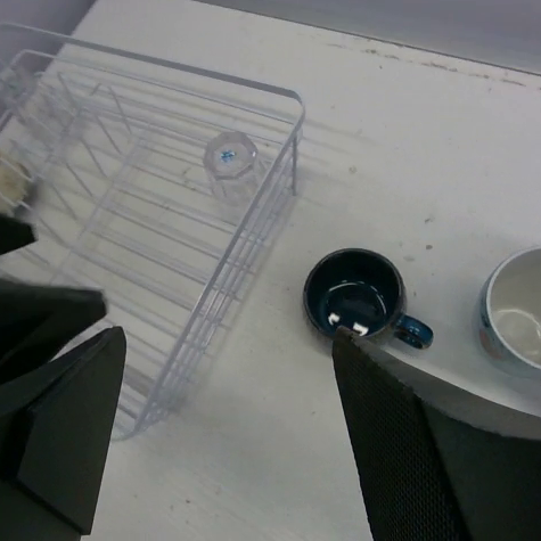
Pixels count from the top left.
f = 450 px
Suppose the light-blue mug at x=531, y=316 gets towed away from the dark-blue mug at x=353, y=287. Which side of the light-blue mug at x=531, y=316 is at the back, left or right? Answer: Left.
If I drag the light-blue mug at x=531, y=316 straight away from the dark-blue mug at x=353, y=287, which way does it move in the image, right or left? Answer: Right.
